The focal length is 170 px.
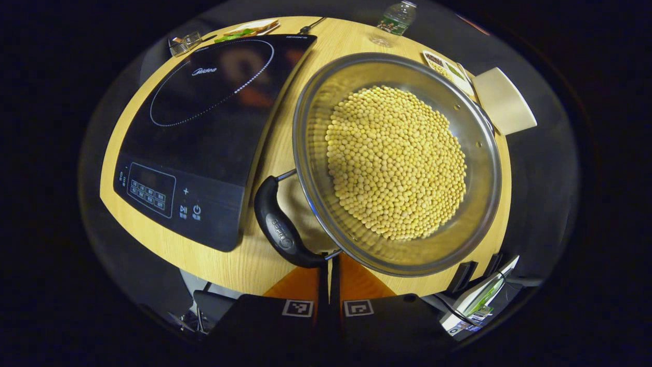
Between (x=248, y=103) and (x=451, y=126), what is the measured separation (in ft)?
1.024

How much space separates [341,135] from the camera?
7.53 inches

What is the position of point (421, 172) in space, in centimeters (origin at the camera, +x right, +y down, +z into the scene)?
(13.2, -1.8, 20.0)

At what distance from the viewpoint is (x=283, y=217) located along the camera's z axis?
0.120 metres

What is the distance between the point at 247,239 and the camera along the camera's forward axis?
0.610 feet

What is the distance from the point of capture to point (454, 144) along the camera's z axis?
0.211 metres

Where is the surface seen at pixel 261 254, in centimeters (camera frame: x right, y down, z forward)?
(-8.6, 10.7, 18.9)

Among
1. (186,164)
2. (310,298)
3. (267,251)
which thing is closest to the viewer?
(310,298)

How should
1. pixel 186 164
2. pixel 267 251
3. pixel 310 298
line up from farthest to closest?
pixel 267 251, pixel 186 164, pixel 310 298

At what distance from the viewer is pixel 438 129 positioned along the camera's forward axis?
0.208 meters

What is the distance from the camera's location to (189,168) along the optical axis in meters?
0.140

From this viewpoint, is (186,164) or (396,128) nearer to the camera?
(186,164)

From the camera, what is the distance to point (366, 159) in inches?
7.62

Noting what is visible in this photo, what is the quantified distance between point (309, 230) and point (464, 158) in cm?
28.3

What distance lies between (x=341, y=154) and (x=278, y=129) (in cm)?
8.8

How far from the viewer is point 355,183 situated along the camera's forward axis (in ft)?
0.628

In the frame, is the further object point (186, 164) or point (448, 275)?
point (448, 275)

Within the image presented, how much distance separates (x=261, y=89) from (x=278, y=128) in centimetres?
6.2

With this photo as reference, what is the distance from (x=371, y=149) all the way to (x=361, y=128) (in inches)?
1.33

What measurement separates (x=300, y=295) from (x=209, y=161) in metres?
0.168

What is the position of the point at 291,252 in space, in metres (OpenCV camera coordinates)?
(-0.027, 0.060, 0.114)

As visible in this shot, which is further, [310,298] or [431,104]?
[431,104]

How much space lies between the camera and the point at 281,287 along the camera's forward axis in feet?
0.276
